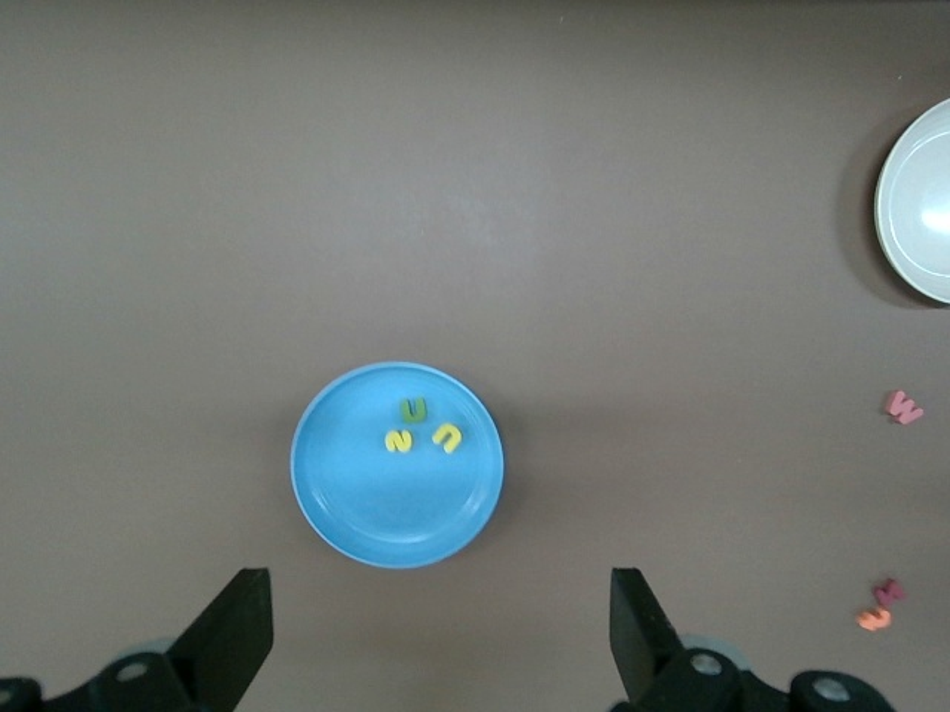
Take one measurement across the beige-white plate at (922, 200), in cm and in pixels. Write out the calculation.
True span ~ 15.2 cm
Edge pixels: (912, 122), (912, 287)
Apparent span = 287 - 122 = 165 px
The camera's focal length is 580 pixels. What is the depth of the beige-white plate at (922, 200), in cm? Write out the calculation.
Depth = focal length * true span / apparent span = 580 * 15.2 / 165 = 53.4 cm
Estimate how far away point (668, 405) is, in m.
0.57
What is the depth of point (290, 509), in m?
0.56
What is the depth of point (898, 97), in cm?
54.6
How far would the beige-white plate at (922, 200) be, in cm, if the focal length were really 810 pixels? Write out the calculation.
Depth = focal length * true span / apparent span = 810 * 15.2 / 165 = 74.6 cm
